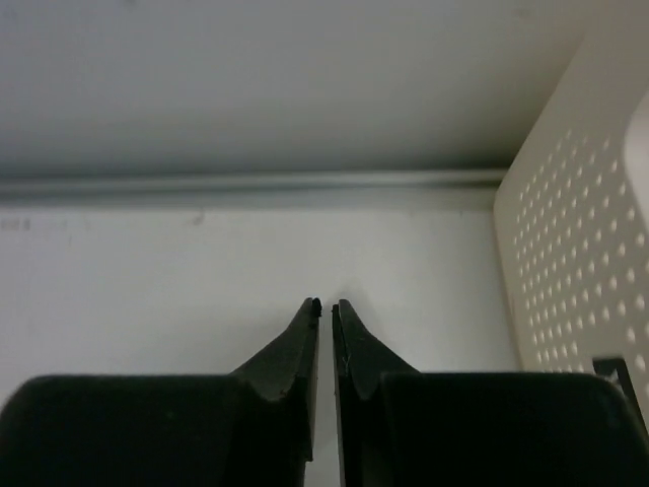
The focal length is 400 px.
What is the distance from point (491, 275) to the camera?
284 mm

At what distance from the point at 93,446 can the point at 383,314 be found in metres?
0.256

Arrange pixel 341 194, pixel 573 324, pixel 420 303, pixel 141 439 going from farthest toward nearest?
1. pixel 341 194
2. pixel 420 303
3. pixel 573 324
4. pixel 141 439

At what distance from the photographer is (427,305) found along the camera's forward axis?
279mm

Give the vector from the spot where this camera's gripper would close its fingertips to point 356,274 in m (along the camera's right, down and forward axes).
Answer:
(0.022, -0.003, 0.142)

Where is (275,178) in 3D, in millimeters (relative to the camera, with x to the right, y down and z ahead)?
(-46, -58, 338)

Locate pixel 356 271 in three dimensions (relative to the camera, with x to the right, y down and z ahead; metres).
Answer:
(0.020, 0.018, 0.291)

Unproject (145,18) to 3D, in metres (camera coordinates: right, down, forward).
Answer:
(-0.102, -0.126, 0.219)

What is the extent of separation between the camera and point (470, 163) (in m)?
0.325

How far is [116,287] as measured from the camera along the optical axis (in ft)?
0.979

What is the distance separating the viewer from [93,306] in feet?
0.965

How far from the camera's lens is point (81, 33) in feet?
0.752

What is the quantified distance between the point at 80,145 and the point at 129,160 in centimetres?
3.7

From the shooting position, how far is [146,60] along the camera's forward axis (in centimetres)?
24.5

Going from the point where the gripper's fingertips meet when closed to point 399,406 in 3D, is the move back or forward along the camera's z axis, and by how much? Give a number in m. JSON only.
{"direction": "back", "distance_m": 0.107}

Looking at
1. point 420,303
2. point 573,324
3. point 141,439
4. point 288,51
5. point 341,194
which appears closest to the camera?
point 141,439

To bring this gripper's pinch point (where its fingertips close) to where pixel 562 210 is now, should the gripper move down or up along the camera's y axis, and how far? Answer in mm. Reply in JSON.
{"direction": "up", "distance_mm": 41}

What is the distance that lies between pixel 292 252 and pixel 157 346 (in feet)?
0.382

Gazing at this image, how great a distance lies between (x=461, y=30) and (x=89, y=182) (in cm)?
32.0

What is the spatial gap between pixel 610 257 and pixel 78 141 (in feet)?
1.194

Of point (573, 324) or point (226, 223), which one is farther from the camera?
point (226, 223)

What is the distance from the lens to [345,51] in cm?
23.6

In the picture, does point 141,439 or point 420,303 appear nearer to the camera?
point 141,439

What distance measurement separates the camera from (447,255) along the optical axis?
292 mm

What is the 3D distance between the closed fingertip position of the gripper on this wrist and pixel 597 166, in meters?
0.128

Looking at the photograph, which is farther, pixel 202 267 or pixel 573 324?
pixel 202 267

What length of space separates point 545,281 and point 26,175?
429mm
